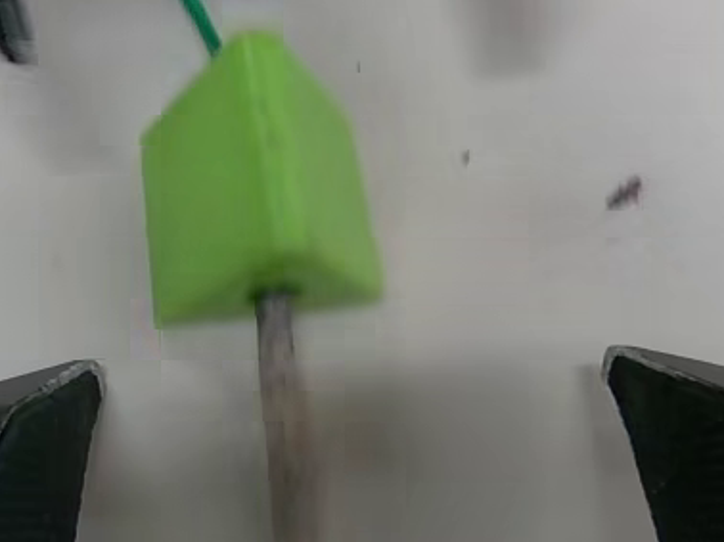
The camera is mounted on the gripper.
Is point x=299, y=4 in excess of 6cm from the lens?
Yep.
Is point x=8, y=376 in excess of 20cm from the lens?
Nope.
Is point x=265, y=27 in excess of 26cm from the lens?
Nope.
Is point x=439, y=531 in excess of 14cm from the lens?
Nope.
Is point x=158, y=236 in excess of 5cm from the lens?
Yep.
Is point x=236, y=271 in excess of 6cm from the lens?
Yep.
